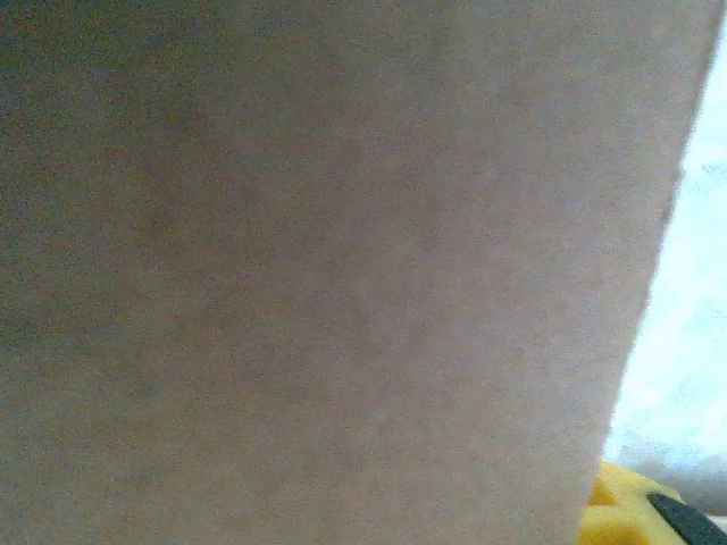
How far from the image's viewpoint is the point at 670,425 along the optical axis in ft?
1.054

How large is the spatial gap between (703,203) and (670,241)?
2.6cm

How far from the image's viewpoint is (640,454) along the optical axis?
0.331m

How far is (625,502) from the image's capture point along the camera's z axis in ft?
0.200

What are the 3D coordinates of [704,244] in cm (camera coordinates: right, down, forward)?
(20.3, -2.0, 26.4)

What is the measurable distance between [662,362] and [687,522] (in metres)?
0.289

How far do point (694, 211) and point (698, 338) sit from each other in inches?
3.61

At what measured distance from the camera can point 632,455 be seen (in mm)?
331

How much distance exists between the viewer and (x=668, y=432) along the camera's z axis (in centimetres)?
32.4

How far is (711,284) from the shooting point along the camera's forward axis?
27.5cm

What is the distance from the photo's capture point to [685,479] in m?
0.346

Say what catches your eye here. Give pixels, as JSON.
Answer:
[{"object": "box wall", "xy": [318, 273]}]

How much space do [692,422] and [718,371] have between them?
4.5 cm

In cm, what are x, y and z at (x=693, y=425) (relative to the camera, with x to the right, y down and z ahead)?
(24.1, 10.8, 32.3)

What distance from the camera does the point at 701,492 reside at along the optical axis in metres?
0.353
